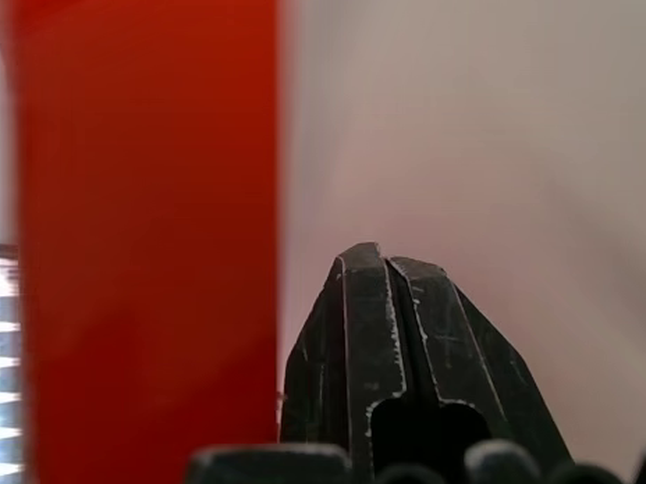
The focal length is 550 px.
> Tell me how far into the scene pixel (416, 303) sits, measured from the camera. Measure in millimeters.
roughly 73 mm
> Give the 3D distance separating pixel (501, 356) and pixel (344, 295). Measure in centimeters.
roughly 2.2 cm
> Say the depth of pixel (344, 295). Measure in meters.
roughly 0.073 m
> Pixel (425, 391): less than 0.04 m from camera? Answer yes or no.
no
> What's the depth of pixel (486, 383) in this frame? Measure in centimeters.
roughly 6.4 cm
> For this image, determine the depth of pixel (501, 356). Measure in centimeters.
roughly 7.0 cm
